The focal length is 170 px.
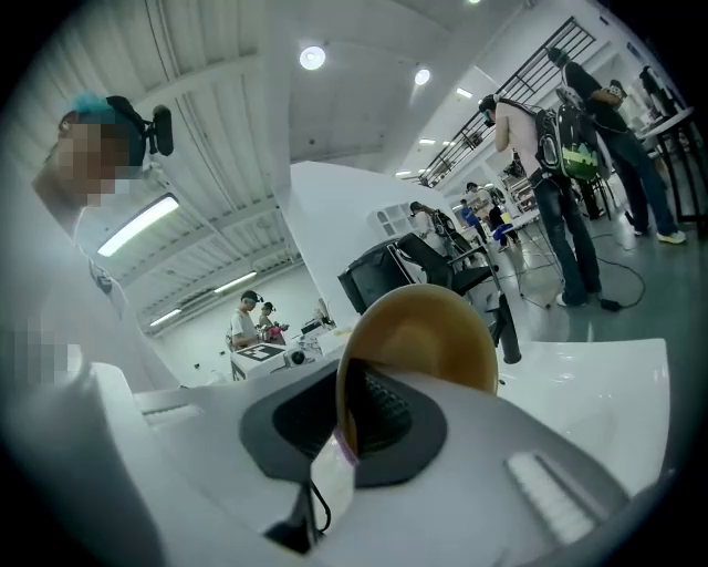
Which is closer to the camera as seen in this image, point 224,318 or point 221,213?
point 221,213

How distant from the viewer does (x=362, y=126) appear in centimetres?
474.7

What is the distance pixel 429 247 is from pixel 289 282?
4.425 m

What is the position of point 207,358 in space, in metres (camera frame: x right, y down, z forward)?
(-4.309, 2.455, 3.893)

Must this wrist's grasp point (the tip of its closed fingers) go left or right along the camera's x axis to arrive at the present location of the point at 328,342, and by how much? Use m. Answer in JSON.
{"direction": "left", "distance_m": 0.181}

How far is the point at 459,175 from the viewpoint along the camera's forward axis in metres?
4.395

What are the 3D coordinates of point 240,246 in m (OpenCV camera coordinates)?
(-2.289, -0.657, 3.146)

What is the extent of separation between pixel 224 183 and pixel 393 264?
2221mm

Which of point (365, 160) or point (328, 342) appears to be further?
point (365, 160)

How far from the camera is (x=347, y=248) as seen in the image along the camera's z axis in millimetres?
2844

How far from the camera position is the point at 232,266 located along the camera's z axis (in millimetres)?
3595

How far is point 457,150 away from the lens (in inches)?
168.82

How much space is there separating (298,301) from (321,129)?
216.77 inches

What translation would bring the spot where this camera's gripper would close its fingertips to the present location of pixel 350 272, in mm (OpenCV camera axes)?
(17, -107, 1834)

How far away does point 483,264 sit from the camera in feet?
10.358

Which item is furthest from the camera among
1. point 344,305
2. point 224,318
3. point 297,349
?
point 224,318

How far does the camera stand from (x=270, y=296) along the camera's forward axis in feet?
15.255

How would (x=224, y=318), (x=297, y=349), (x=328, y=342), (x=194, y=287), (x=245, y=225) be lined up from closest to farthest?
1. (x=297, y=349)
2. (x=328, y=342)
3. (x=245, y=225)
4. (x=194, y=287)
5. (x=224, y=318)

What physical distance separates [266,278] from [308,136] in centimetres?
467.4

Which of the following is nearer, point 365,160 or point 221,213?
point 221,213

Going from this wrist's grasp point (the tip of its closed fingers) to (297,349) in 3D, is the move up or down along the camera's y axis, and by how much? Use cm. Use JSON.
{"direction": "down", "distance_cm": 4.3}

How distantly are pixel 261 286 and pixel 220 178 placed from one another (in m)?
3.587

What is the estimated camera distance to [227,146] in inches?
48.15

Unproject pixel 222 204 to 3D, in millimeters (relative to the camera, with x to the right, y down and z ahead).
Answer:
(-1765, -1024, 1906)

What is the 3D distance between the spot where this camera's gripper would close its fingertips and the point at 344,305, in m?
1.827

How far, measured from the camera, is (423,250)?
1218 mm

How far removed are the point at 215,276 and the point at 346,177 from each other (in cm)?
381.0
